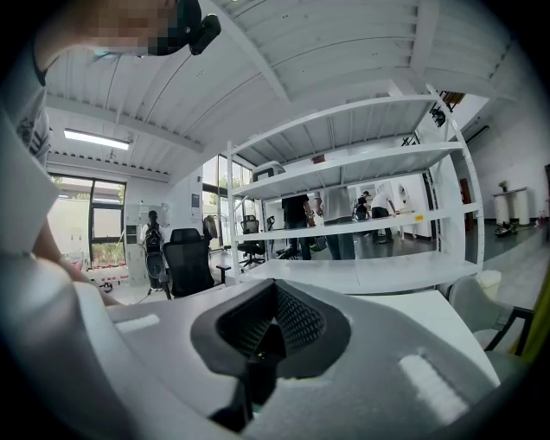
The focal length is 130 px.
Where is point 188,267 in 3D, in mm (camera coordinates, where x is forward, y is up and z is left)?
(1211, -515, 928)

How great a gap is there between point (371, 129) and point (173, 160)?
3.80 meters

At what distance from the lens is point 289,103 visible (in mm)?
1379

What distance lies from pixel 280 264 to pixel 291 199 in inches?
39.77

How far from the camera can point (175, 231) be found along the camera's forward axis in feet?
4.00

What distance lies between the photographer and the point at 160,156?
7.406 ft

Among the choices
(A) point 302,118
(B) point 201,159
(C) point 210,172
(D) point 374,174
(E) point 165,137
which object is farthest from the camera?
(C) point 210,172

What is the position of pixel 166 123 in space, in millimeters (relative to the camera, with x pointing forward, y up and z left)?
(1438, 1560, 1755)

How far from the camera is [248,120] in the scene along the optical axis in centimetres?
175.5

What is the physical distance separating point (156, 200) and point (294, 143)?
12.979 ft

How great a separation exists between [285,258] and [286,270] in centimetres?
49.1

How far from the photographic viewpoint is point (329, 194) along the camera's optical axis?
1.42 metres

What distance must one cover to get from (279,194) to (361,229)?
98.1 centimetres

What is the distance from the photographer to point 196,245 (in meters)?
1.33

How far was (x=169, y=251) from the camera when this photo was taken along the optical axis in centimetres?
112.1

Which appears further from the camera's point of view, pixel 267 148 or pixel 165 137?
pixel 165 137

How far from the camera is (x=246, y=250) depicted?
2.44 meters

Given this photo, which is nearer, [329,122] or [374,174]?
[329,122]

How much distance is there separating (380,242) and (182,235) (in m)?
4.00

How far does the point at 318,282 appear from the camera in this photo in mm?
848

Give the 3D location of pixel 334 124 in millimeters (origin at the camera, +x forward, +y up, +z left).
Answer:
(892, 790, -496)

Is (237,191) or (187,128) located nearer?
(237,191)

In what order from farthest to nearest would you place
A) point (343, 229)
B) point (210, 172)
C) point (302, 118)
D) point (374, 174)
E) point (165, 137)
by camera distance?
point (210, 172) > point (165, 137) > point (374, 174) > point (302, 118) > point (343, 229)
